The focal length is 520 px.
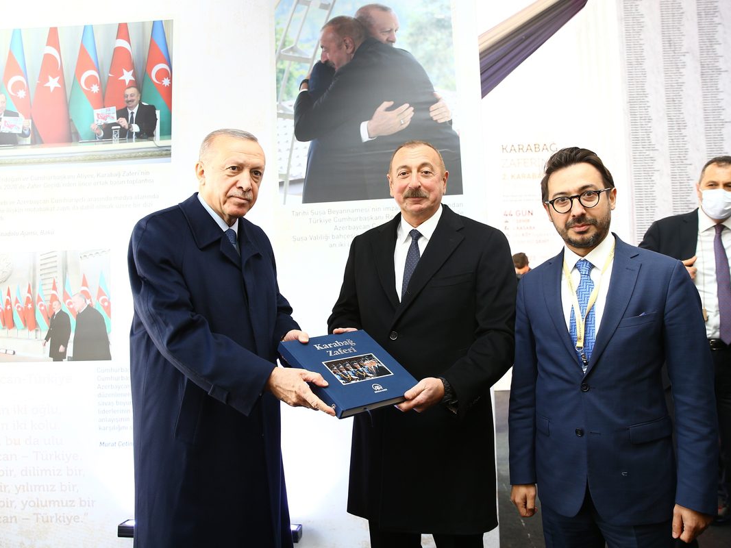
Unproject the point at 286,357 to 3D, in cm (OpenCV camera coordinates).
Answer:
(-30, 32, 197)

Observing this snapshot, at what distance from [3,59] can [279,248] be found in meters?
2.50

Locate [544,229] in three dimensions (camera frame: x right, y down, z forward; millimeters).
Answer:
(1265, -317, 3714)

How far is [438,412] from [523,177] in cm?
223

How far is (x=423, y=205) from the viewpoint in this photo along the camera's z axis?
216cm

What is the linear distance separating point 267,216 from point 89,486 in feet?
7.30

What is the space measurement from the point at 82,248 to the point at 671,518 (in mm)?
3738

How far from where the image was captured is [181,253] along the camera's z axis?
1.90 m

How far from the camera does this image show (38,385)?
363cm

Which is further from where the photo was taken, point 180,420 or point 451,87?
point 451,87

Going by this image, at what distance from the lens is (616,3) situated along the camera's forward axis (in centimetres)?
380

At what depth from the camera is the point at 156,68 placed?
3703mm

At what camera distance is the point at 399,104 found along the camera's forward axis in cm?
360

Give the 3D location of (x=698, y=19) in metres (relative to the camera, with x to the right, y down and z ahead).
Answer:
(2.36, -1.81, 3.77)

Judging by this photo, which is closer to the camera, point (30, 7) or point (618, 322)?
point (618, 322)

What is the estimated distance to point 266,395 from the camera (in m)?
2.01

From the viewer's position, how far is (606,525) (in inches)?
68.4

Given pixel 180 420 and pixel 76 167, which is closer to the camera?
pixel 180 420

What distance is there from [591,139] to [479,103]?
0.85 metres

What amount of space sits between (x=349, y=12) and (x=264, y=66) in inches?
27.4

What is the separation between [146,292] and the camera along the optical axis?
1822mm
